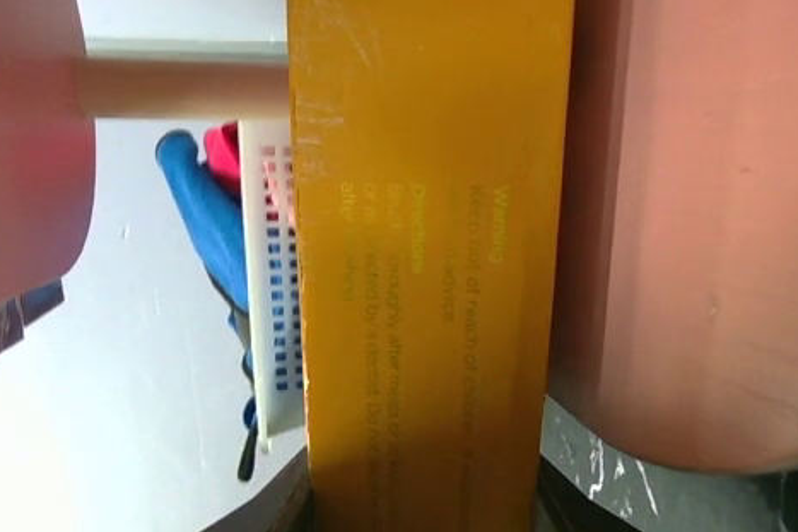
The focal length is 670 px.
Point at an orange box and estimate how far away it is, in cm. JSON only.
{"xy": [431, 52], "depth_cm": 9.3}
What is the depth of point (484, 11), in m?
0.09
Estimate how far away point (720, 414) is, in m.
0.08
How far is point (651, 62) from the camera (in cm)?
8.8
